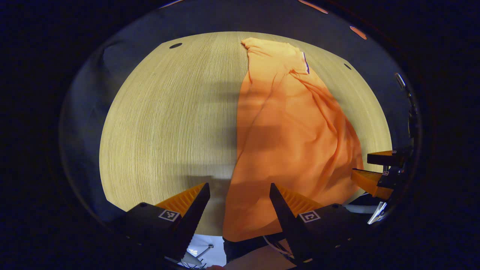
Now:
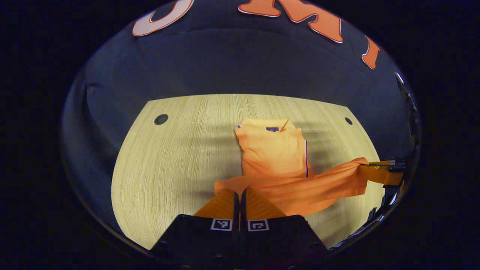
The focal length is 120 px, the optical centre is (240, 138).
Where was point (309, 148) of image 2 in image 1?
[307, 58]
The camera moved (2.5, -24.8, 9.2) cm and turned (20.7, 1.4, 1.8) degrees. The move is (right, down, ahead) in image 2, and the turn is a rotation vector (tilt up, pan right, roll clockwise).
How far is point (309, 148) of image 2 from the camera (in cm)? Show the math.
In image 1: (307, 58)
Lens distortion: too large to triangulate
Estimated depth ≈ 30.4 cm
